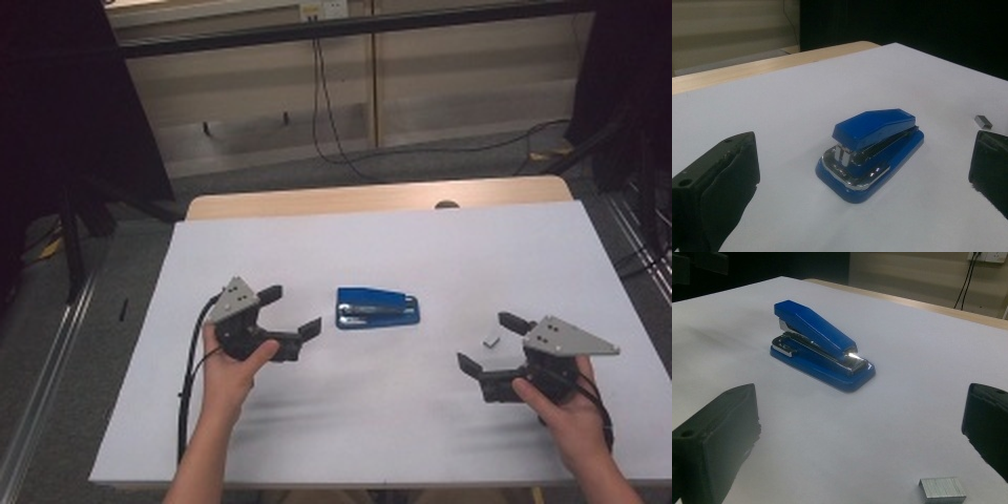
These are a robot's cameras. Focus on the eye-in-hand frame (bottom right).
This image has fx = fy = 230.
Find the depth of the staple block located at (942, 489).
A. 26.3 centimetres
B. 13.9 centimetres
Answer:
B.
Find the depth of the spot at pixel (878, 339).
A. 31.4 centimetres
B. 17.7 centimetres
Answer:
A.
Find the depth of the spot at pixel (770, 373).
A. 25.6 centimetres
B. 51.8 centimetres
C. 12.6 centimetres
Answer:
A.
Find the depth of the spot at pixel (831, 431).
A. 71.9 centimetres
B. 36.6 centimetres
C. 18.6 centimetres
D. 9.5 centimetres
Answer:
C.
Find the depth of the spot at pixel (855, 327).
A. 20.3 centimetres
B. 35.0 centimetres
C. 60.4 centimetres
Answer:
B.
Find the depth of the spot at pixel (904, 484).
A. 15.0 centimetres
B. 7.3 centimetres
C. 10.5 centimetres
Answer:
A.
